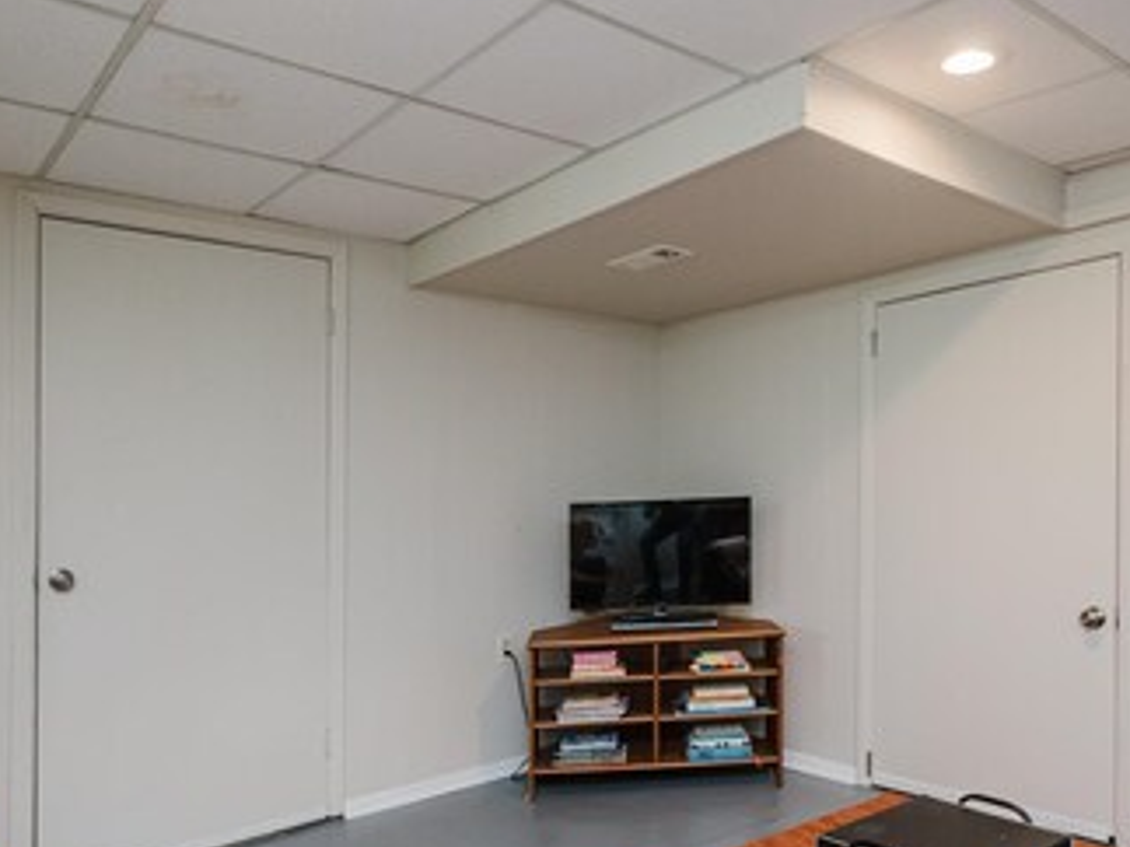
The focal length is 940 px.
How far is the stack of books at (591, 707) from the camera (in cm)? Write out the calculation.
Edge pixels: (555, 711), (627, 707)
Physical size: about 32.6 cm
Size in the image = sqrt((627 - 555)^2 + (711 - 707)^2) = 72 px
Distance = focal length * physical size / size in the image = 940 * 32.6 / 72 = 425.6 cm
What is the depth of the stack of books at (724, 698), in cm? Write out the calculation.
Edge pixels: (682, 700), (756, 696)
Physical size: about 34.1 cm
Size in the image = sqrt((756 - 682)^2 + (700 - 696)^2) = 74 px
Distance = focal length * physical size / size in the image = 940 * 34.1 / 74 = 433.2 cm
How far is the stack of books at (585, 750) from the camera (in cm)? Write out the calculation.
Edge pixels: (554, 750), (626, 747)
Physical size: about 32.5 cm
Size in the image = sqrt((626 - 554)^2 + (750 - 747)^2) = 72 px
Distance = focal length * physical size / size in the image = 940 * 32.5 / 72 = 424.3 cm
